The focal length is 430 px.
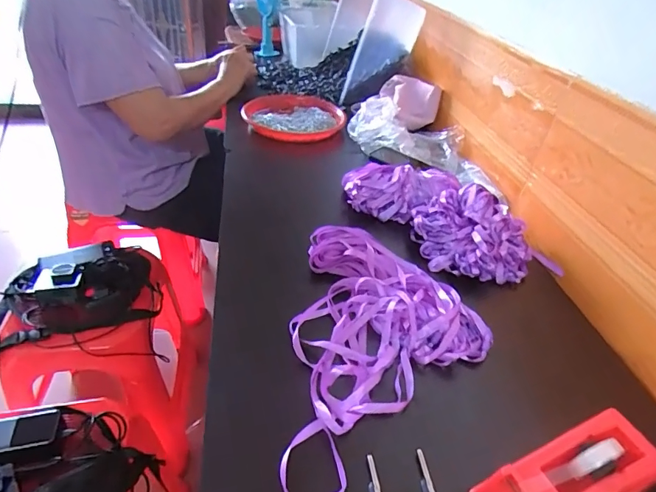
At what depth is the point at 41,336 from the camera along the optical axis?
0.825 metres

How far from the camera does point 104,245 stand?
1.028 metres

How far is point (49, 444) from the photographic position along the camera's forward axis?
2.047ft

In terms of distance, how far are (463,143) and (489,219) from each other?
35.2 cm

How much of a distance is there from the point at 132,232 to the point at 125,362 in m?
0.929

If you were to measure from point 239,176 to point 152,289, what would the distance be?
0.318 metres

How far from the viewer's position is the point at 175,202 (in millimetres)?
1150

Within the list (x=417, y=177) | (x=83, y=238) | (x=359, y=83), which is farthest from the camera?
(x=83, y=238)

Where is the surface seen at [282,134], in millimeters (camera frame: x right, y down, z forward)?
(-102, -251, 963)

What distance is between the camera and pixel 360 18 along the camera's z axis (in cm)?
130.0

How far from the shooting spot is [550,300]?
0.621m

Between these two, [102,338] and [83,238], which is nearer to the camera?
[102,338]

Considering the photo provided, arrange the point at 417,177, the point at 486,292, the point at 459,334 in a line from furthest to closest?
the point at 417,177 → the point at 486,292 → the point at 459,334

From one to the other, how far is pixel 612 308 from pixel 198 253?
1464 millimetres

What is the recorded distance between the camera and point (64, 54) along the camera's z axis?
97.6 centimetres

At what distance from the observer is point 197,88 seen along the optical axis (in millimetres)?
1113

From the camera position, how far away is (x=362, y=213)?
0.766 m

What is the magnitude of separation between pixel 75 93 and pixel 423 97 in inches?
32.36

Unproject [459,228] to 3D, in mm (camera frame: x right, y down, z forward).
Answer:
(203, -27, 658)

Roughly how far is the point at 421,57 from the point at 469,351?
872mm

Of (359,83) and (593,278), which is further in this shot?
(359,83)

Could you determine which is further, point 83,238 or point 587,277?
point 83,238

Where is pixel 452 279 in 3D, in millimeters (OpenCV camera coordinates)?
(185, 50, 635)
